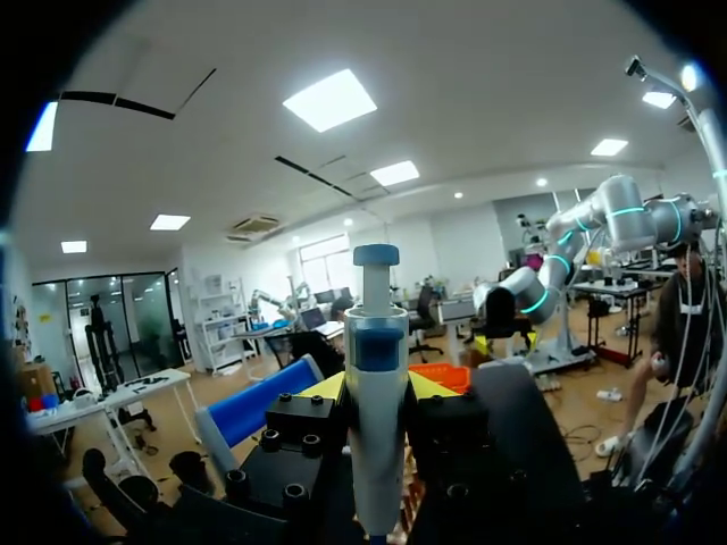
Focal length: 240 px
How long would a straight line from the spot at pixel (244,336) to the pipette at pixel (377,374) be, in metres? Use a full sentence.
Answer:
The straight-line distance between the spot at pixel (244,336) and the pipette at pixel (377,374) is 3.42 metres.
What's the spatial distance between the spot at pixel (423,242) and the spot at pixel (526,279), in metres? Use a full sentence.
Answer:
The 3D distance between the spot at pixel (423,242) and the spot at pixel (526,279) comes to 4.97 metres.
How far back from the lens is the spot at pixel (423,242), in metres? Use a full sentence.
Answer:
The depth at the spot at pixel (423,242) is 5.39 metres.
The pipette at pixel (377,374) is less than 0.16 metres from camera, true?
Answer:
Yep
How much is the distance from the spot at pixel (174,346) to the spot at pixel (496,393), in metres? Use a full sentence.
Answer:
A string stretched from the spot at pixel (174,346) to the spot at pixel (496,393) would measure 6.21 metres.
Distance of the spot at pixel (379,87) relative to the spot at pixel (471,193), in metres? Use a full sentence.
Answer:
The vector from the spot at pixel (471,193) to the spot at pixel (379,87) has a length of 3.39 metres.
